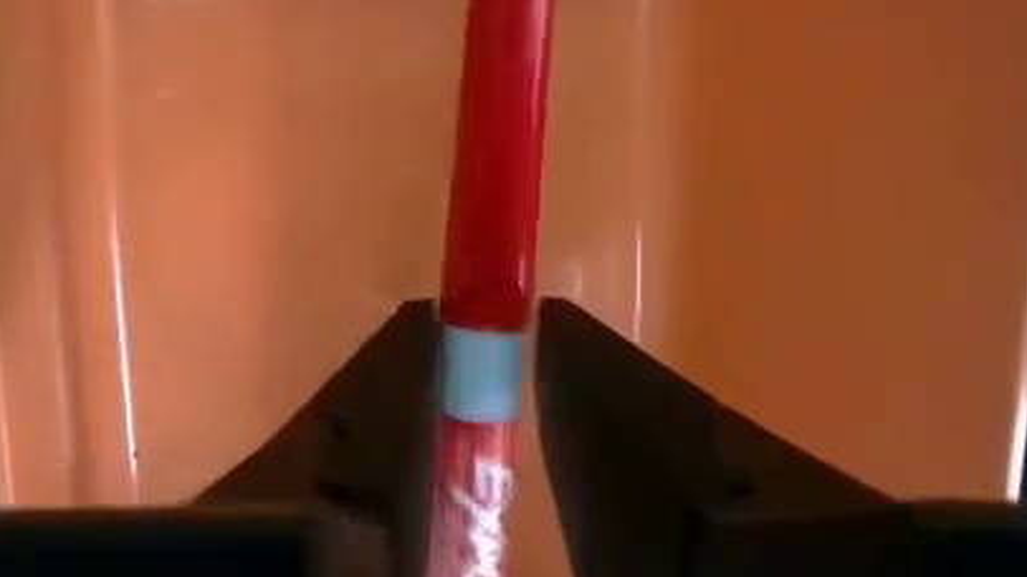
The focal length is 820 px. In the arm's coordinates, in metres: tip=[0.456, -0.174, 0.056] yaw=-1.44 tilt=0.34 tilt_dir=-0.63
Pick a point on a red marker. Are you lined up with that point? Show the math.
Red marker: pixel (486, 299)
Going straight down, the gripper lands at: (406, 257)
Gap right in the picture: about -0.005 m (as if seen from straight overhead; perspective puts the point's pixel right of the landing spot)
Gap up in the picture: about 0.008 m (as if seen from straight overhead; perspective puts the point's pixel below the landing spot)
Picture right, in the arm's axes = (cos(yaw), sin(yaw)) = (cos(-1.44), sin(-1.44)) = (0.130, -0.991)
Picture up, in the arm's axes = (-sin(yaw), cos(yaw)) = (0.991, 0.130)
Move = gap right * picture right + gap up * picture up = -0.005 * (0.130, -0.991) + 0.008 * (0.991, 0.130) = (0.007, 0.006) m
New position = tip + move = (0.456, -0.174) + (0.007, 0.006) = (0.463, -0.168) m
Length of the move = sqrt(0.007^2 + 0.006^2) = 0.009 m
Lined up (within 0.02 m)? 0.009 < 0.02, so yes
